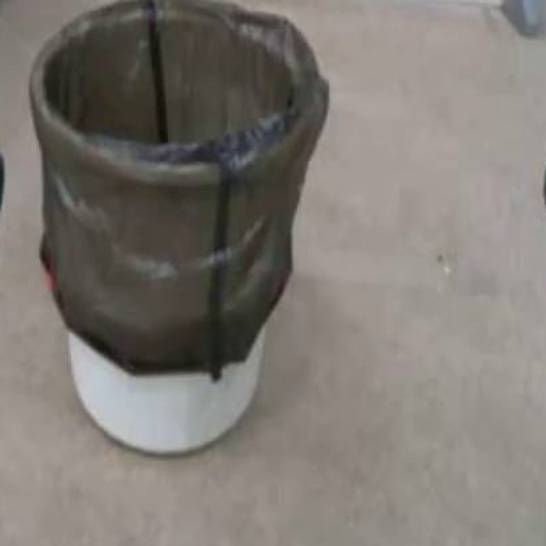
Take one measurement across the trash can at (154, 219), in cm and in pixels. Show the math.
Physical size ≈ 21.6 cm
Endpoints: (41, 194), (292, 251)
Size in the image = √((292 − 41)² + (251 − 194)²) = 257 px
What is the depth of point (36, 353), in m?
0.677
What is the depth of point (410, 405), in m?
0.662
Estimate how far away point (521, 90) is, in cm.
122.1
